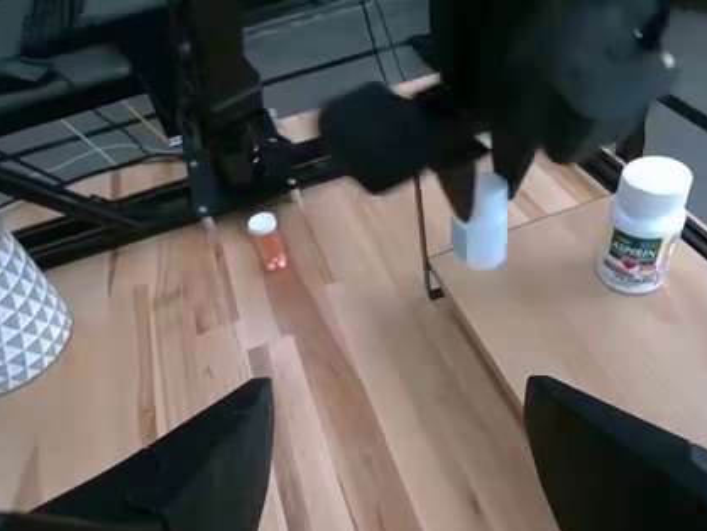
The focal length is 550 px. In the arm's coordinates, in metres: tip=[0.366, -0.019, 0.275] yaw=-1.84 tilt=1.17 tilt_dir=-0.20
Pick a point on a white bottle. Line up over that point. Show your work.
White bottle: pixel (643, 222)
Where the gripper would land: below the picture
Offset right in the picture ≈ 0.158 m
Offset up in the picture ≈ 0.238 m
Picture right, in the arm's axes = (cos(yaw), sin(yaw)) = (cos(-1.84), sin(-1.84)) = (-0.266, -0.964)
Picture up, in the arm's axes = (-sin(yaw), cos(yaw)) = (0.964, -0.266)
Move = offset right * picture right + offset up * picture up = 0.158 * (-0.266, -0.964) + 0.238 * (0.964, -0.266) = (0.187, -0.216) m
Goal = tip + move = (0.366, -0.019) + (0.187, -0.216) = (0.553, -0.235) m
Length of the move = sqrt(0.187^2 + (-0.216)^2) = 0.286 m
Lined up before the move (within 0.02 m)? 0.286 >= 0.02, so no
